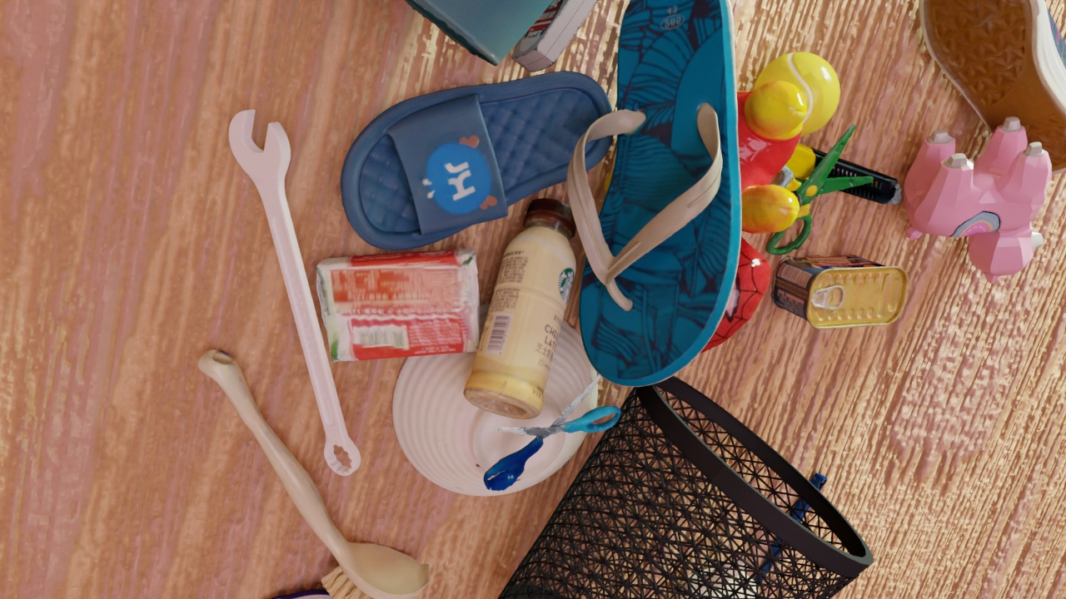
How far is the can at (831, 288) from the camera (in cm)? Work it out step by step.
Edge pixels: (771, 292), (906, 292)
Physical span across the line of sight ≈ 11.9 cm
Span in the image = 906 - 771 = 135 px
Focal length ≈ 760 px
Distance = focal length · physical span / span in the image = 760 · 11.9 / 135 = 67.0 cm
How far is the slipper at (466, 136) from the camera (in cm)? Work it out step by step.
Edge pixels: (341, 197), (610, 108)
Physical span across the line of sight ≈ 20.4 cm
Span in the image = √((610 - 341)² + (197 - 108)²) = 283 px
Distance = focal length · physical span / span in the image = 760 · 20.4 / 283 = 54.8 cm
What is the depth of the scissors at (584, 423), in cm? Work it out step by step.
Edge pixels: (484, 485), (617, 407)
Physical span across the line of sight ≈ 11.1 cm
Span in the image = √((617 - 484)² + (485 - 407)²) = 154 px
Distance = focal length · physical span / span in the image = 760 · 11.1 / 154 = 54.8 cm
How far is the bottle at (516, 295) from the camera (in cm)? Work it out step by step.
Edge pixels: (552, 199), (499, 415)
Physical span across the line of sight ≈ 16.4 cm
Span in the image = √((552 - 499)² + (415 - 199)²) = 222 px
Distance = focal length · physical span / span in the image = 760 · 16.4 / 222 = 56.1 cm
